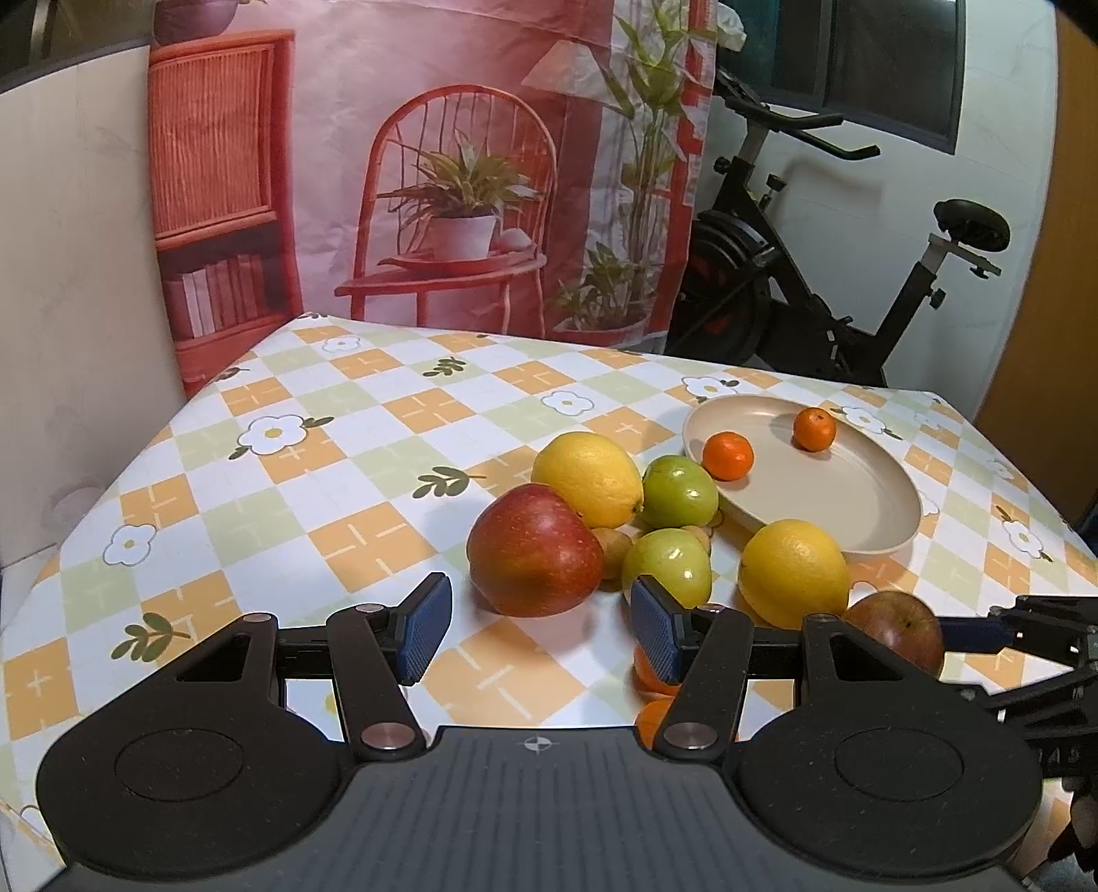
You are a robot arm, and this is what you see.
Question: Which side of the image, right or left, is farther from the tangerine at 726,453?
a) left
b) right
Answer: a

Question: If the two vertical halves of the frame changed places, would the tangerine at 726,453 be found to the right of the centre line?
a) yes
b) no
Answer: b

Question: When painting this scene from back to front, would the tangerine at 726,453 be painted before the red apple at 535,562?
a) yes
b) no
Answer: a

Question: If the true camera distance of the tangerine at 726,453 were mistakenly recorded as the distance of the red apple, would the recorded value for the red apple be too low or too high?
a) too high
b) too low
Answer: a

